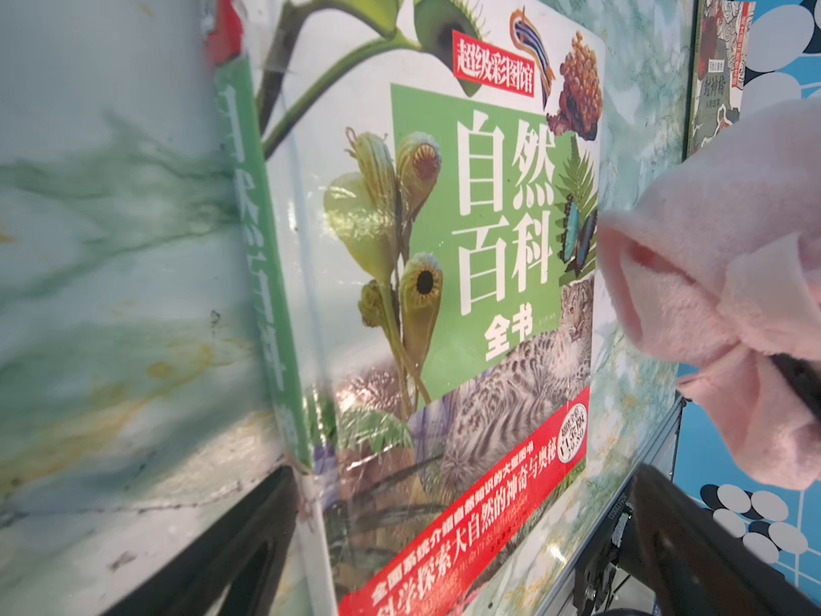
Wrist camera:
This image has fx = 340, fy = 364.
Operator: Camera distance of the book @ column 412, row 118 (centimetres)? Leave out the unit.
Robot: 10.9
Operator: tool tip to the pink cloth @ column 771, row 251, distance please
In centimetres, please. Leave out the unit.
Robot: 15.1
Operator: Is the book @ column 412, row 118 right of the gripper or left of it?
Robot: left
